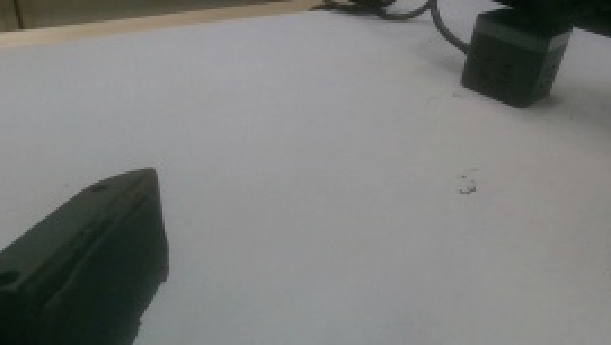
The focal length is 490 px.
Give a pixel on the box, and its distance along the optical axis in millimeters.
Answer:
(517, 55), 341 millimeters

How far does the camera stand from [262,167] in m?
0.267

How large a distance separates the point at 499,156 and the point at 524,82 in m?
0.086

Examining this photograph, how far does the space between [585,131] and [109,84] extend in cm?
33.3

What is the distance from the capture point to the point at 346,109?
1.097 feet

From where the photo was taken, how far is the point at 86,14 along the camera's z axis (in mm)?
1472

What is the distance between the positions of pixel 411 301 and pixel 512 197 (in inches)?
4.11

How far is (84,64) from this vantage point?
353 millimetres

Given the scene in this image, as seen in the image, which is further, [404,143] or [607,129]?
[607,129]

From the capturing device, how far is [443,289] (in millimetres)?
202

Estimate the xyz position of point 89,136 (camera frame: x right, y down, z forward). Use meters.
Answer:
(-0.118, -0.020, 0.278)

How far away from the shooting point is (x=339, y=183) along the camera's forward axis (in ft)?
0.852

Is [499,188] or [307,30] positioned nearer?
[499,188]

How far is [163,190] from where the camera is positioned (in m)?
0.243

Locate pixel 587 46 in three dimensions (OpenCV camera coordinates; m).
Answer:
(0.317, -0.142, 0.520)

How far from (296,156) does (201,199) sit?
63 mm

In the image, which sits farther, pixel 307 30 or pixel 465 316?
pixel 307 30

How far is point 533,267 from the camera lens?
0.713ft
